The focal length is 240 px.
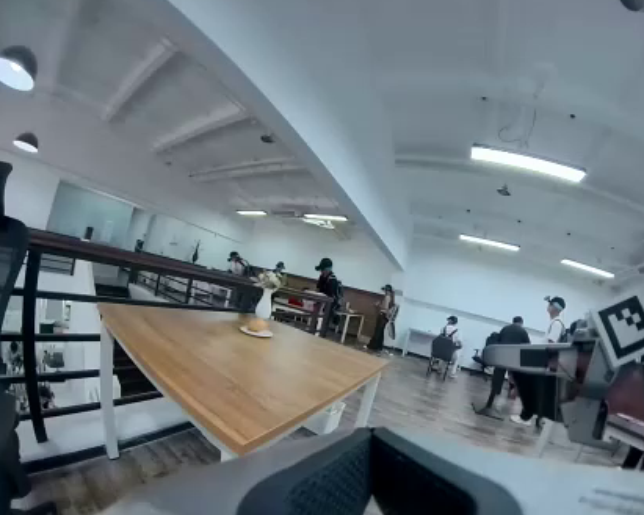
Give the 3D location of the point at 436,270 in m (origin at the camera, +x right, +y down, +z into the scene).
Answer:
(2.684, 0.231, 5.207)

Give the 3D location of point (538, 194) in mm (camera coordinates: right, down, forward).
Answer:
(3406, -1210, 2952)

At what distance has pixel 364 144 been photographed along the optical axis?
2.77 m

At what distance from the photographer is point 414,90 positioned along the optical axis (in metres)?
2.48

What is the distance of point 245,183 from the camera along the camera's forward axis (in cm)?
645.6

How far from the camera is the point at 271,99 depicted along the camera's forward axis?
154.0 cm

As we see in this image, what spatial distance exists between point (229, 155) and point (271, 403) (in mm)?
5959

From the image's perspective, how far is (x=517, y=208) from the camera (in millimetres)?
3510

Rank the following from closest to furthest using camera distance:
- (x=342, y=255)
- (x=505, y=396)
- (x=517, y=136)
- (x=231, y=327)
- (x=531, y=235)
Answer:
(x=231, y=327), (x=517, y=136), (x=505, y=396), (x=531, y=235), (x=342, y=255)

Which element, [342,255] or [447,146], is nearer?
[447,146]

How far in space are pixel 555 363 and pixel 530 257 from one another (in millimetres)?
6162

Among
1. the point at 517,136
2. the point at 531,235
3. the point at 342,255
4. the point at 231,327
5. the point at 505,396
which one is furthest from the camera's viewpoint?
the point at 342,255

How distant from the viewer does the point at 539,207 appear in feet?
10.42

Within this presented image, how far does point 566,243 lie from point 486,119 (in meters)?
3.59

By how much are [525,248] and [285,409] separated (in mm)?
6121

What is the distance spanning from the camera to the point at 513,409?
2253 millimetres

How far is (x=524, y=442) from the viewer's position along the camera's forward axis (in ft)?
4.61

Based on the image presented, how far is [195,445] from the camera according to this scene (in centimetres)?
102.4

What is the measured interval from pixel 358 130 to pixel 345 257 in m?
3.90

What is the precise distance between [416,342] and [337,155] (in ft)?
14.67

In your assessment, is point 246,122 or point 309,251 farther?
point 309,251

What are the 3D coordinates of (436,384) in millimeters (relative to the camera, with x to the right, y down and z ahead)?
(1834, 2034, 3185)

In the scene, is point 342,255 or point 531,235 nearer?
point 531,235
